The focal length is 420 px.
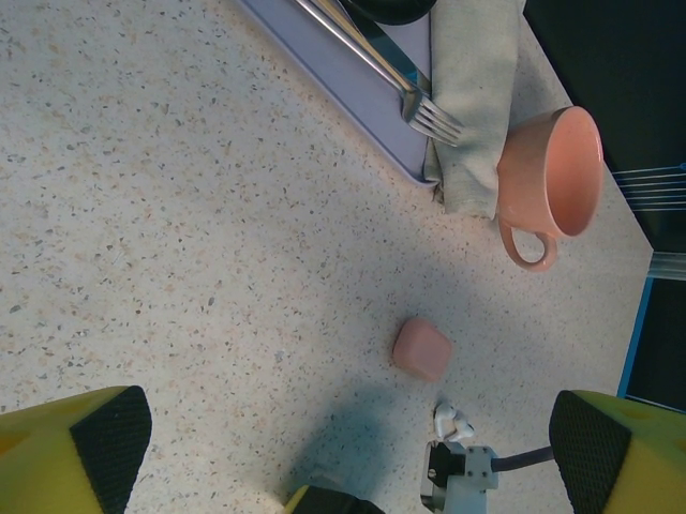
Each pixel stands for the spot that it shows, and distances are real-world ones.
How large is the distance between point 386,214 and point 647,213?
57.5 centimetres

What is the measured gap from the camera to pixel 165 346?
0.786 ft

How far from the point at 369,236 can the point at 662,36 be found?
1.220 feet

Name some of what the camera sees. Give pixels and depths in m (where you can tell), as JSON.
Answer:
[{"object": "salmon cup", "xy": [549, 177]}, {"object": "pink case", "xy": [421, 348], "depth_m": 0.346}, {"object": "white earbuds", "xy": [452, 421], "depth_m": 0.413}]

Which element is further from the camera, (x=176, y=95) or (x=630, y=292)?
(x=630, y=292)

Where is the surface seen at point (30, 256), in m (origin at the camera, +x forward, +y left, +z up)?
(0.198, 0.150, 0.000)

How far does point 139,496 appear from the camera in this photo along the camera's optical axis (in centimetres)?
23.6

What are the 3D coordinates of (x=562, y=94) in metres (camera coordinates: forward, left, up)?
(0.504, -0.267, 0.197)

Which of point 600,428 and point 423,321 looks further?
point 423,321

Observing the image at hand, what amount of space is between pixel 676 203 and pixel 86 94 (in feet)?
2.51

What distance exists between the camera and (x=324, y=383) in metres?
0.31

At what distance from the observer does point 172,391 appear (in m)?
0.24

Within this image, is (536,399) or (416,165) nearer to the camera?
(416,165)

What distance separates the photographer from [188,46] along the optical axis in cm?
23.5

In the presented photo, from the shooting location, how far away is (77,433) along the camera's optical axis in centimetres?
7.2

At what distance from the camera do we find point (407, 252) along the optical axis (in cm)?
35.7

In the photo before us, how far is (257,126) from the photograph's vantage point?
0.27m

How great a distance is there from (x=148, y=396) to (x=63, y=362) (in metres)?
0.05
